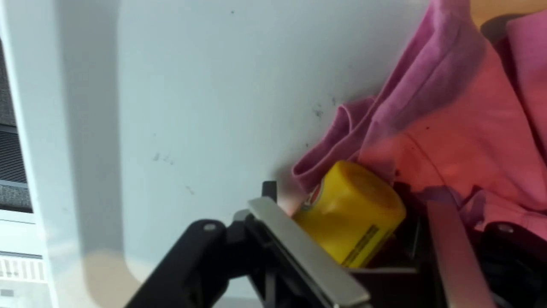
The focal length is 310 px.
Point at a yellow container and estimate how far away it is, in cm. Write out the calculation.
Location: (354, 210)
Endpoints: (318, 185), (385, 242)
Span in the image = sqrt((385 - 318)**2 + (242 - 185)**2) = 88 px
True span ~ 3.7 cm
Distance = focal length * true span / span in the image = 310 * 3.7 / 88 = 13.0 cm
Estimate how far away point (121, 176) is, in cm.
15.6
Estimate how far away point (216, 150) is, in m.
0.15
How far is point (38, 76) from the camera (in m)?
0.12
